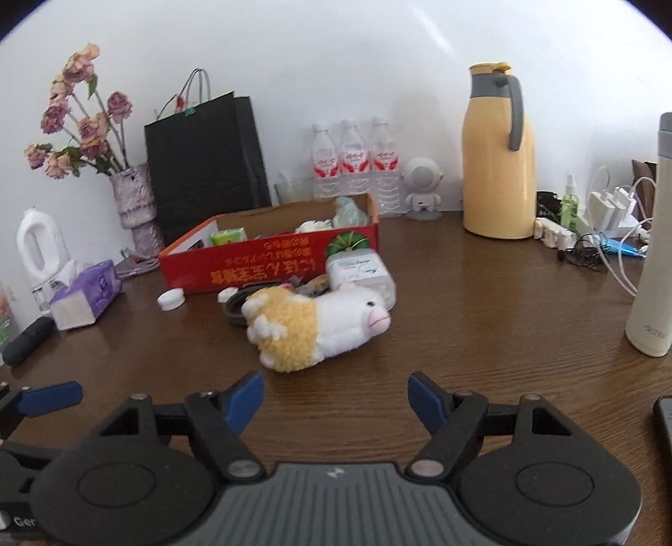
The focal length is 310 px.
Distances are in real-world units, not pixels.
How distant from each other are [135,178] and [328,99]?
0.487 m

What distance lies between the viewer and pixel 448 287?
364 millimetres

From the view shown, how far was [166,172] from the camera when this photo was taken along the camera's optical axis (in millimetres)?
581

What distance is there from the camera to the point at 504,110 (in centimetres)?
38.2

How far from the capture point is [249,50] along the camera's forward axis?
1.721ft

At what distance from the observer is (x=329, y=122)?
1.998 ft

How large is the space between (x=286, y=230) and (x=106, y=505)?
60.9 centimetres

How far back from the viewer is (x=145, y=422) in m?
0.069

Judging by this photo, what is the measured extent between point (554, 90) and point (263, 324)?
84.1cm

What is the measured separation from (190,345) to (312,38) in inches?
26.41

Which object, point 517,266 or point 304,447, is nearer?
point 304,447

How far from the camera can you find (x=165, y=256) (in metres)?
0.414

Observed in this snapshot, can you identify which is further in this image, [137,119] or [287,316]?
[137,119]

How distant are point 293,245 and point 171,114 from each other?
531mm

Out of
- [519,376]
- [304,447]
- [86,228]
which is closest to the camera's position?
[304,447]

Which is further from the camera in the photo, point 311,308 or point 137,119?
point 137,119

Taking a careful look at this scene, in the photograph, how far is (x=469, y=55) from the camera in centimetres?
49.3

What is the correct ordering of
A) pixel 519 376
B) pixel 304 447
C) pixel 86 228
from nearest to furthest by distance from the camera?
1. pixel 304 447
2. pixel 519 376
3. pixel 86 228

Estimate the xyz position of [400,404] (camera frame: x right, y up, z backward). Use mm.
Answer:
(47, -77, -223)

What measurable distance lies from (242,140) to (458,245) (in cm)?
45.7

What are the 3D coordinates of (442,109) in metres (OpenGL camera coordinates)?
(0.234, 0.429, -0.572)

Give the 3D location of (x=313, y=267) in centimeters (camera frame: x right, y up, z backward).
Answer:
(-3.2, 4.6, -41.3)

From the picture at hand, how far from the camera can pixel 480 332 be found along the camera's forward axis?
281 millimetres
